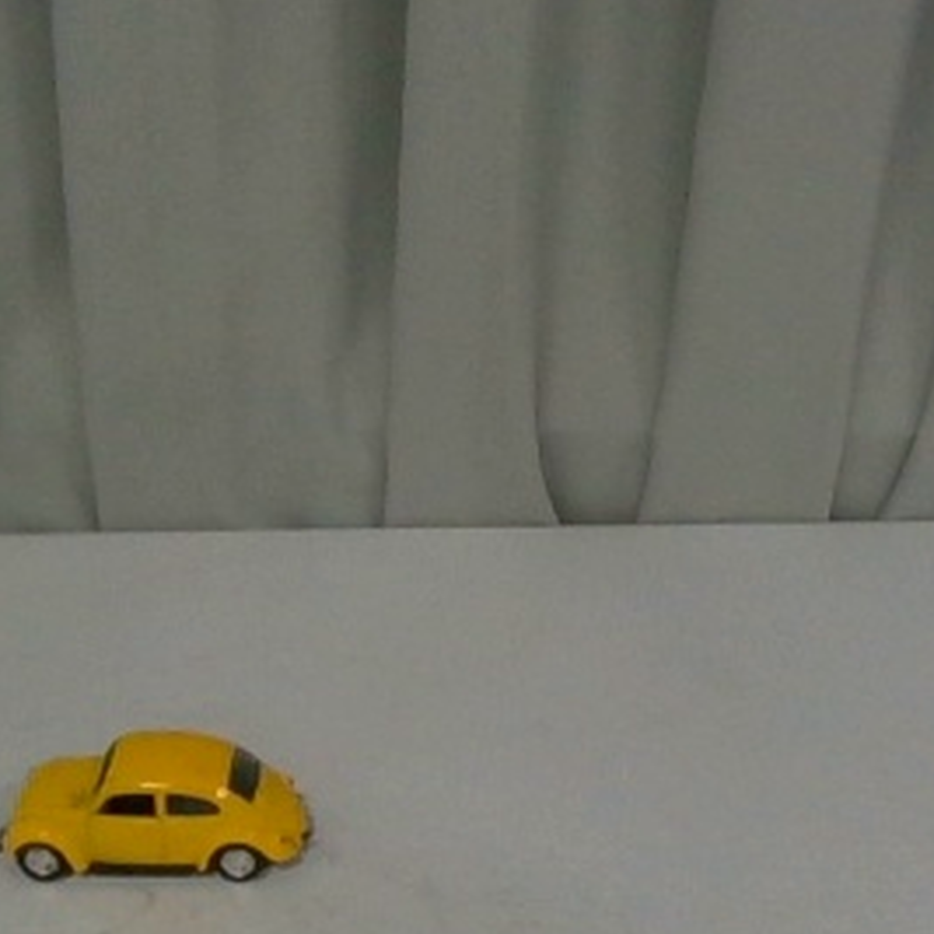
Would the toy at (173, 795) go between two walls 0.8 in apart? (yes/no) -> no
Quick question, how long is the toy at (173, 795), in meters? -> 0.098 m
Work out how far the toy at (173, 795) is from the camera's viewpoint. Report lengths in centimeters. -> 45.8 cm
